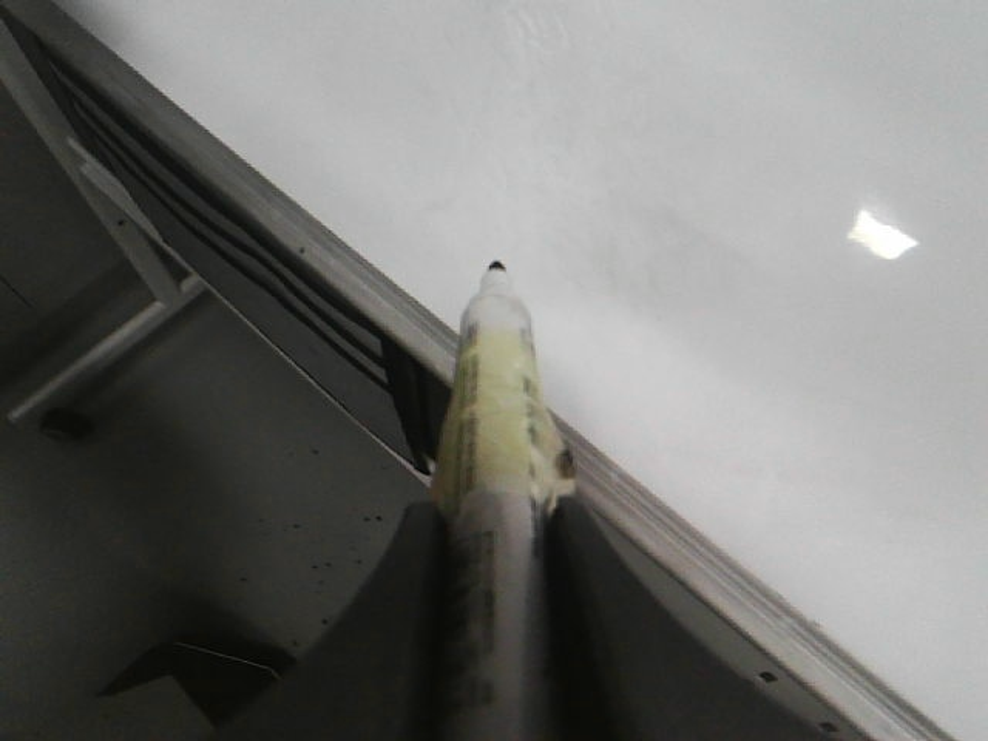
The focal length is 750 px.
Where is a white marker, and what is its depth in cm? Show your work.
Pixel: (502, 466)
Opposite edges: (436, 501), (554, 501)
Size in the image = 554 - 436 = 118 px
Real size ≈ 1.8 cm
Distance from the camera = focal length · real size / size in the image = 750 · 1.8 / 118 = 11.4 cm
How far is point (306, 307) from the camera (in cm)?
55.0
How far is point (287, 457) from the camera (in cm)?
118.2
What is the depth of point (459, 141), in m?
0.285
